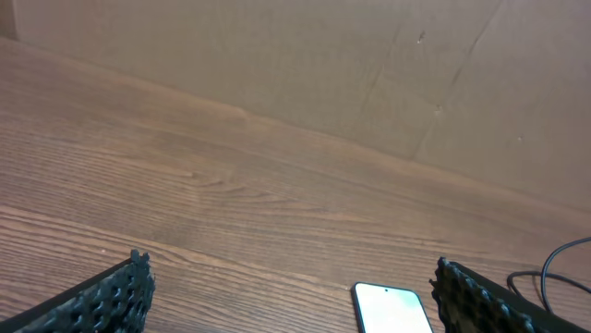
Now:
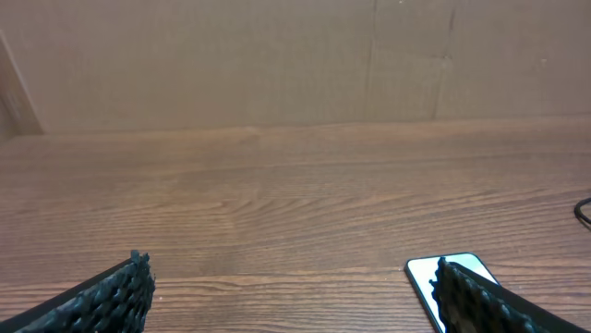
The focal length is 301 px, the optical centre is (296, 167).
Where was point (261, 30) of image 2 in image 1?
[282, 20]
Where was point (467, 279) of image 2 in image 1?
on the gripper
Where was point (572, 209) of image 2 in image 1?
[505, 277]
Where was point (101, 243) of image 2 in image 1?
[52, 176]
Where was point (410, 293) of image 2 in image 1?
[350, 314]
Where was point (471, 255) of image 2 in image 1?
[413, 294]
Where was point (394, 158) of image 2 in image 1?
[368, 183]
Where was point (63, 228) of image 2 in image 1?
[12, 147]
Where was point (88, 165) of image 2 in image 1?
[59, 89]
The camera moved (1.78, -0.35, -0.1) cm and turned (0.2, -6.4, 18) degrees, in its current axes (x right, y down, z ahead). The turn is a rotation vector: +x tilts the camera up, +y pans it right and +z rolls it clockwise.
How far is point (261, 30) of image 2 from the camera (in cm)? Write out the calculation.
In image 1: (282, 20)
Lens distortion: small
Without the rotation = (282, 20) rotated by (-0.2, 6.4, -18) degrees = (271, 29)
Shift in x = 271 - 261 = 10 px
Pixels from centre = 271 - 296 = -25 px
Depth = (focal length * move right - pixels from centre * move ahead) / shift = (301 * 1.78 - (-25) * (-0.1)) / 10 = (535.78 - 2.5) / 10 = 533.28 / 10 = 53.3 cm
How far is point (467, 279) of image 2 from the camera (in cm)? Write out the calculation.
In image 1: it moves with the camera, so can't triangulate
Estimated depth ≈ 7.9 cm
